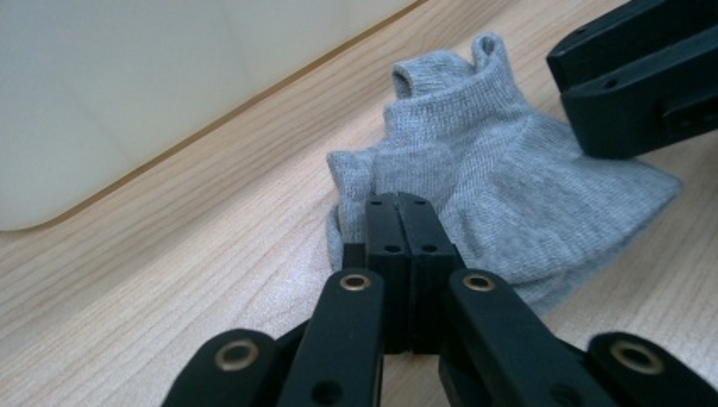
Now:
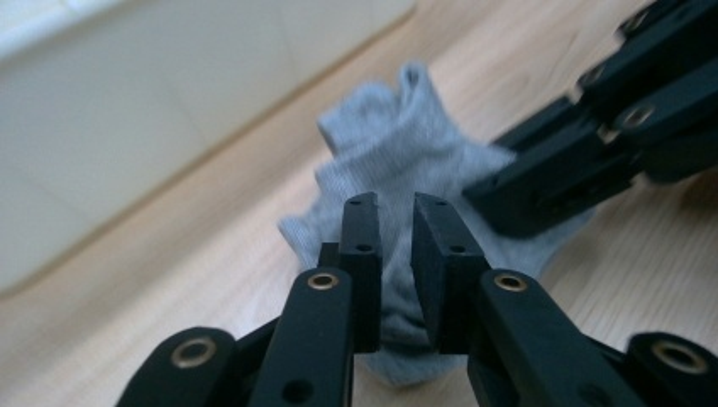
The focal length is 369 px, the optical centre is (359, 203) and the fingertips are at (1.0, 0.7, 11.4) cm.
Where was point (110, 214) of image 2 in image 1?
[150, 152]
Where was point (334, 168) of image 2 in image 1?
[410, 106]
